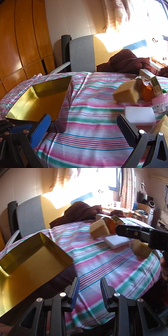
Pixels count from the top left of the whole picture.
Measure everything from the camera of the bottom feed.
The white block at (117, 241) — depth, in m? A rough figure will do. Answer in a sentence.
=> In this image, the depth of the white block at (117, 241) is roughly 0.26m.
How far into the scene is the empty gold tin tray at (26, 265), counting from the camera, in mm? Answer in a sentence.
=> Relative to the camera, the empty gold tin tray at (26, 265) sits at a depth of 220mm.
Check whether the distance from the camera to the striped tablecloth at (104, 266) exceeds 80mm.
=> yes
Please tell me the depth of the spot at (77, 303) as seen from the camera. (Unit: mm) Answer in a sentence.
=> Relative to the camera, the spot at (77, 303) sits at a depth of 129mm.
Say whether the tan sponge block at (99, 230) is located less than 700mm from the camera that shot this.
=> yes
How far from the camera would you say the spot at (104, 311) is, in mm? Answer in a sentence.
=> In camera coordinates, the spot at (104, 311) has a depth of 115mm.
